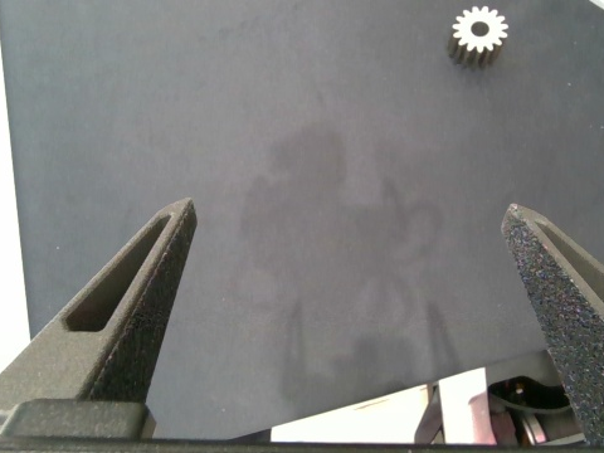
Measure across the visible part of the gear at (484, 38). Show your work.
Real size ~ 3.8 cm
Opposite edges: (454, 30), (502, 43)
Size in the image = sqrt((502 - 454)**2 + (43 - 30)**2) = 50 px
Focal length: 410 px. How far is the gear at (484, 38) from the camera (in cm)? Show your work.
Distance from the camera = focal length * real size / size in the image = 410 * 3.8 / 50 = 31.2 cm
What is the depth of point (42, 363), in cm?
6.9
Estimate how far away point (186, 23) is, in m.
0.390
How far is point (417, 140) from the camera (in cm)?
34.0
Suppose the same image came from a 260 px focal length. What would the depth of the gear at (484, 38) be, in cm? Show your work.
Distance from the camera = focal length * real size / size in the image = 260 * 3.8 / 50 = 19.8 cm
